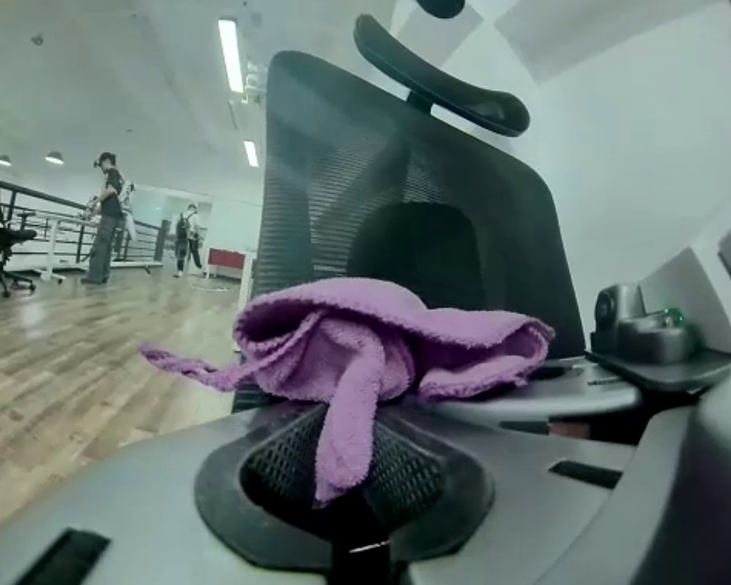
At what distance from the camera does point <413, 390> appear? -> 4.0 inches
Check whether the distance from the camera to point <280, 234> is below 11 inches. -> Yes
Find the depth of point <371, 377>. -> 3.6 inches
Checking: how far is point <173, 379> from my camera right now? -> 37.7 inches
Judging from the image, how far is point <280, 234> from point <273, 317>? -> 3.7 inches
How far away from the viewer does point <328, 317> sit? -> 3.7 inches
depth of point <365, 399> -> 3.5 inches
